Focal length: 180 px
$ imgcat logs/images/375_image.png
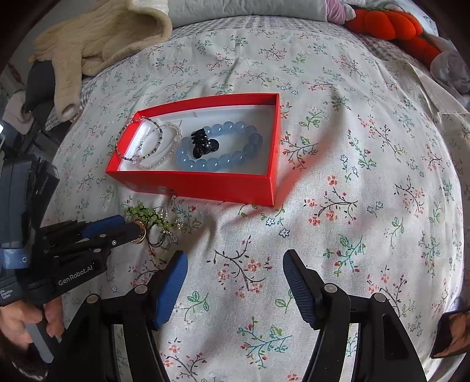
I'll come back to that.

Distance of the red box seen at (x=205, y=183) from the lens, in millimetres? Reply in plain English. About 140 millimeters from the camera.
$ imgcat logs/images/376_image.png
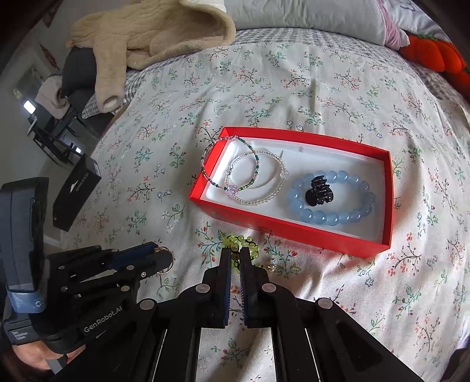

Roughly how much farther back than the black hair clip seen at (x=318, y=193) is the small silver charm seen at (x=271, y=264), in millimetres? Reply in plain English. Around 37 millimeters, I think.
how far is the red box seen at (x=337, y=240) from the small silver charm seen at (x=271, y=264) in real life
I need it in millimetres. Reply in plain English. Around 74 millimeters, point to point.
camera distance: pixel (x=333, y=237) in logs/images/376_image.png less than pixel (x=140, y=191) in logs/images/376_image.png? Yes.
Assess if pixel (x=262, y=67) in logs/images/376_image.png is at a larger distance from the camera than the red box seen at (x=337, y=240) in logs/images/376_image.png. Yes.
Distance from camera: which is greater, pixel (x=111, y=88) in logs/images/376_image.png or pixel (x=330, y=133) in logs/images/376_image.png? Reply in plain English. Pixel (x=111, y=88) in logs/images/376_image.png is farther.
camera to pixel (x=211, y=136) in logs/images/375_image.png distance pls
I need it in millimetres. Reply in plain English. It's roughly 162 millimeters from the lens.
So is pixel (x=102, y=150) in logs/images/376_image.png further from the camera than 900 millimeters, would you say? No.
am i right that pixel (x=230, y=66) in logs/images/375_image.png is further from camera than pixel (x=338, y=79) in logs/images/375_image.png Yes.
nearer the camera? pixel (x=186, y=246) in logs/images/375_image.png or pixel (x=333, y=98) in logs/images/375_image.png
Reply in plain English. Pixel (x=186, y=246) in logs/images/375_image.png is nearer.
